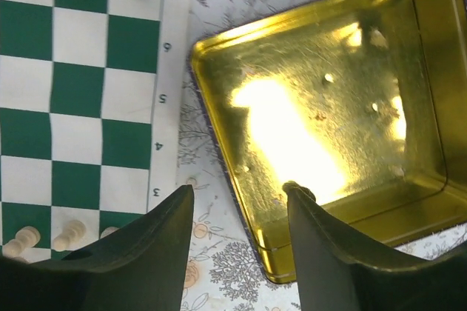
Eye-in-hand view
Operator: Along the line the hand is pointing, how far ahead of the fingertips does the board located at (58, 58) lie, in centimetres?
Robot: Approx. 11.5 centimetres.
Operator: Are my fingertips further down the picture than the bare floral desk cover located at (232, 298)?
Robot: No.
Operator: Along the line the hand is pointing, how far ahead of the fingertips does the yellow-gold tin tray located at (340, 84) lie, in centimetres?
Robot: Approx. 11.5 centimetres.
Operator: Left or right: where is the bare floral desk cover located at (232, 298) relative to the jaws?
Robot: Looks like left.
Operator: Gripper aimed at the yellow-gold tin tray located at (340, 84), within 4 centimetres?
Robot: no
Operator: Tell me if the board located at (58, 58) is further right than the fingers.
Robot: no
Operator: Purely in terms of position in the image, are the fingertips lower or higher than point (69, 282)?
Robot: The fingertips are higher in the image.
